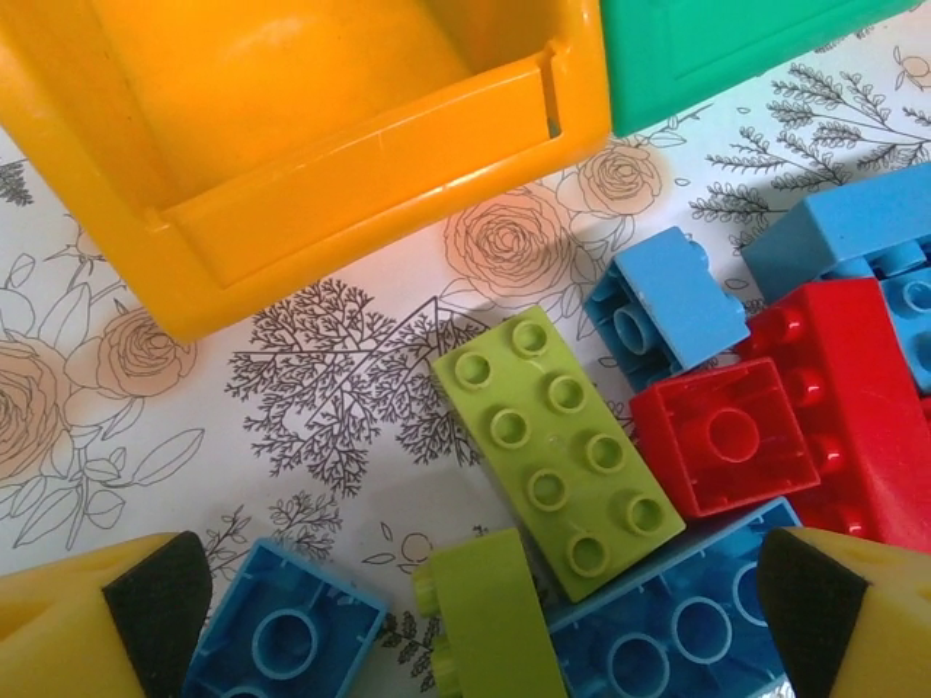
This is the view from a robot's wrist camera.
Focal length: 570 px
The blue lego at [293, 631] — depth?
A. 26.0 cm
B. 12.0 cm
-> B
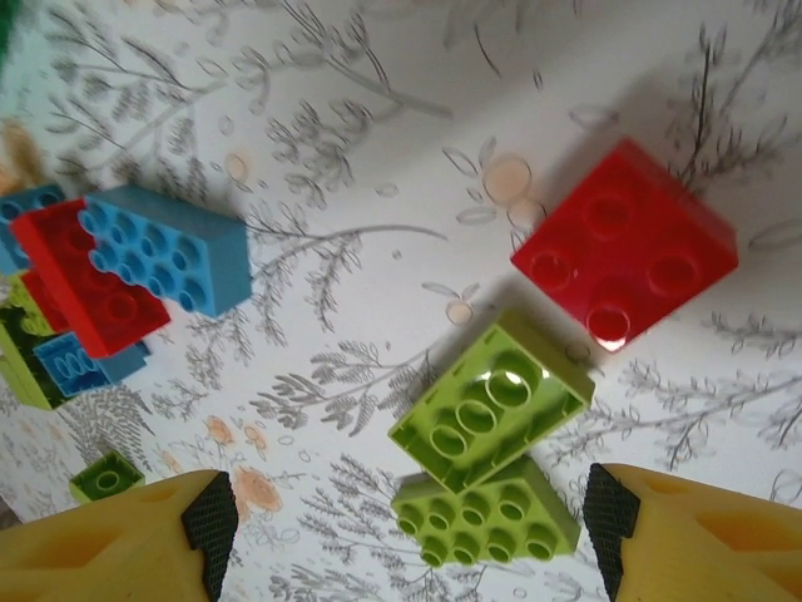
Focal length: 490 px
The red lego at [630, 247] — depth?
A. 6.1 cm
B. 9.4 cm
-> B
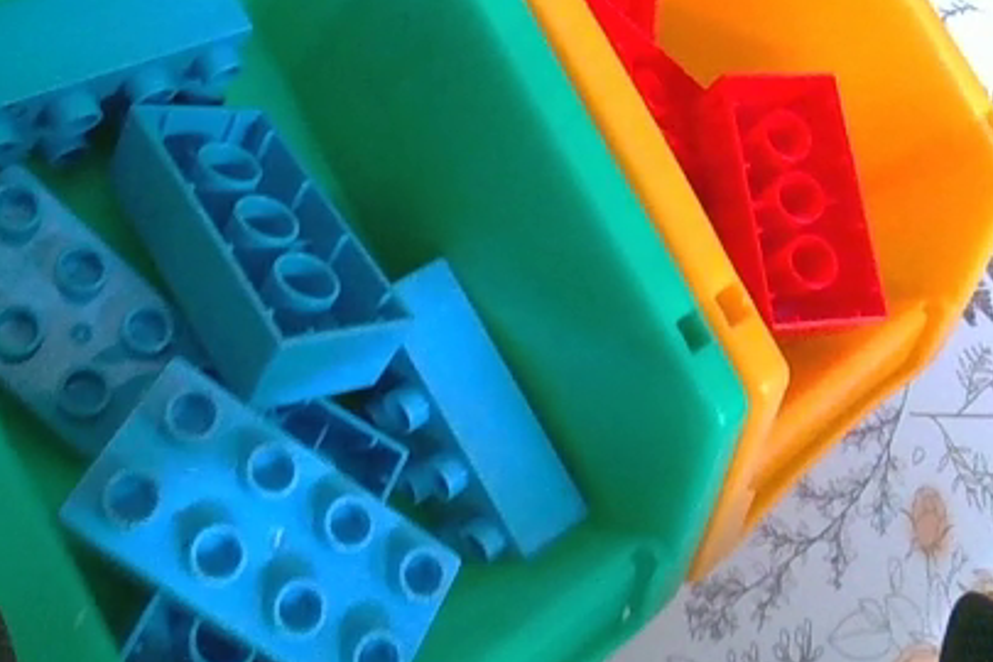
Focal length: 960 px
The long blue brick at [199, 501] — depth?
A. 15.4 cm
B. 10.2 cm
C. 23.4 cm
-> A
